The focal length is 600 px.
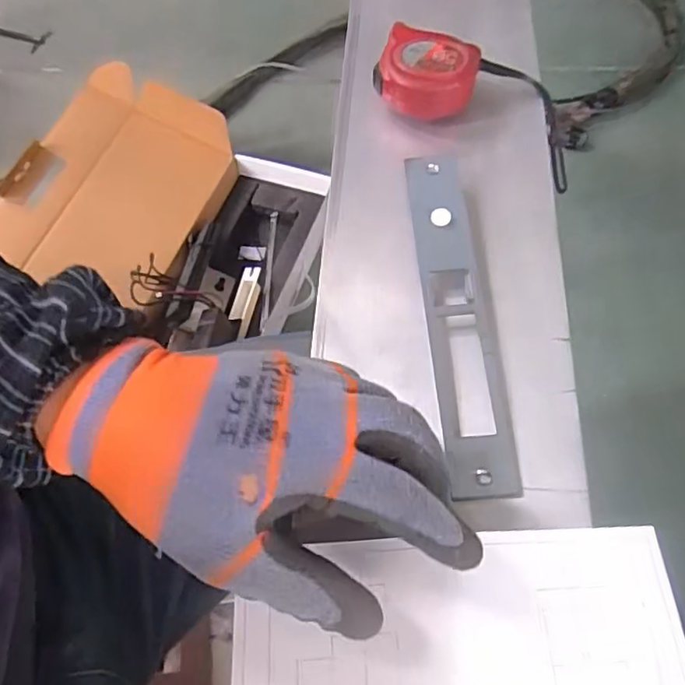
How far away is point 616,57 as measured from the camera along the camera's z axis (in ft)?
4.112

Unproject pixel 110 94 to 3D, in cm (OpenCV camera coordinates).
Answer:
(-41.4, -44.3, 108.1)

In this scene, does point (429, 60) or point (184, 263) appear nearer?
point (429, 60)

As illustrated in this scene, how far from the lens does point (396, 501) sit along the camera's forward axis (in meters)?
0.229

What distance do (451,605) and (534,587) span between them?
41 mm

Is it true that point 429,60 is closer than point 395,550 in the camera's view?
No

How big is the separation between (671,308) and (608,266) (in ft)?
0.424

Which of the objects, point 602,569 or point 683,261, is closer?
point 602,569

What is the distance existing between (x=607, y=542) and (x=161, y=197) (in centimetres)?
101.5

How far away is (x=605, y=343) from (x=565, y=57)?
703mm

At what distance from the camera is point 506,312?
0.370 m

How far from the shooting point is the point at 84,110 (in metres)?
1.104

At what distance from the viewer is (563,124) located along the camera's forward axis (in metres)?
1.175

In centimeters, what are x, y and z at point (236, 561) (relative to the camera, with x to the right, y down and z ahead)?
(-4.1, 8.4, 23.2)

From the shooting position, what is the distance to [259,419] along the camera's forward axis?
9.11 inches

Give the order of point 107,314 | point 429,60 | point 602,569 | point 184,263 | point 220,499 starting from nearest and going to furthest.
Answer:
point 220,499
point 107,314
point 602,569
point 429,60
point 184,263

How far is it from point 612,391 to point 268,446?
81.5 cm

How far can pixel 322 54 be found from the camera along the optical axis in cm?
132.3

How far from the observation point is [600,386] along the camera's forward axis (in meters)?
0.919

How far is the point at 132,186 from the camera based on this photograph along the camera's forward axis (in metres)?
1.125

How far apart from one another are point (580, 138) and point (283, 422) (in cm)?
112.4

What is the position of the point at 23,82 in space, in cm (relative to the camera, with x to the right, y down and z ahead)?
(-72.1, -58.9, 136.9)

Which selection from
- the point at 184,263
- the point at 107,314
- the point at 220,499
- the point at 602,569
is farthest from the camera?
the point at 184,263
